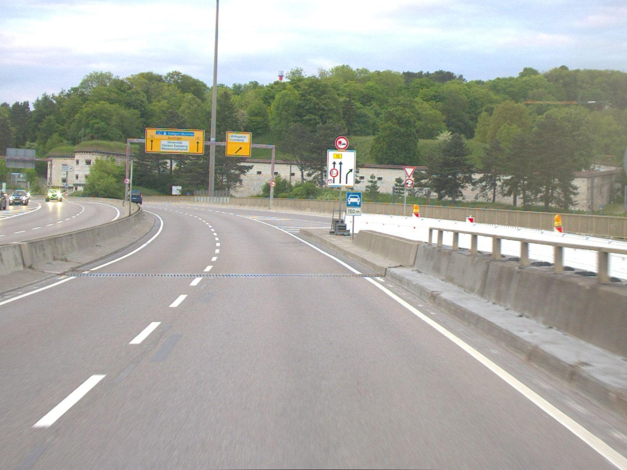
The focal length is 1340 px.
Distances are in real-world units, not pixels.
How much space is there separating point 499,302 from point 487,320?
2.90 meters

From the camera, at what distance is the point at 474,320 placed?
1867 cm

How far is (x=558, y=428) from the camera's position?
378 inches

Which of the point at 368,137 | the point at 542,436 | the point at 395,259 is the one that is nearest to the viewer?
the point at 542,436

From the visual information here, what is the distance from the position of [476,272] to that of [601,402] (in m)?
12.7

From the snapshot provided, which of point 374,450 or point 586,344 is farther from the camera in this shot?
point 586,344

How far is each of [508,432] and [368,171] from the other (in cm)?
4893

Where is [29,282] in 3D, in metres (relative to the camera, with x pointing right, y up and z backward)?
(-5.54, -0.93, -26.26)

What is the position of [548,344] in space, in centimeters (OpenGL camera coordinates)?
(246, -114, -1408)

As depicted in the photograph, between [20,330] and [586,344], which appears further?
[20,330]

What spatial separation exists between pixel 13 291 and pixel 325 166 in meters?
35.1

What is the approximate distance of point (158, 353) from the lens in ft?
47.4

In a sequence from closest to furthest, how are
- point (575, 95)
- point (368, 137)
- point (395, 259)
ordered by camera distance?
point (575, 95) < point (395, 259) < point (368, 137)

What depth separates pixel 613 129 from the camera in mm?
11964

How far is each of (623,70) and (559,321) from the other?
490 cm

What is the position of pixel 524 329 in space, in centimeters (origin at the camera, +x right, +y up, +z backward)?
(248, -111, -1578)

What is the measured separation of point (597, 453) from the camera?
341 inches

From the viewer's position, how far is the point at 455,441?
912 cm

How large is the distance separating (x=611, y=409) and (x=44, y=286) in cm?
1764

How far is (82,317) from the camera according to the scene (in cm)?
1931

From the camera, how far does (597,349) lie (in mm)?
13560

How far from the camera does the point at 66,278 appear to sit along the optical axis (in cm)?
2911

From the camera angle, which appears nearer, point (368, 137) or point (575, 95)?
point (575, 95)
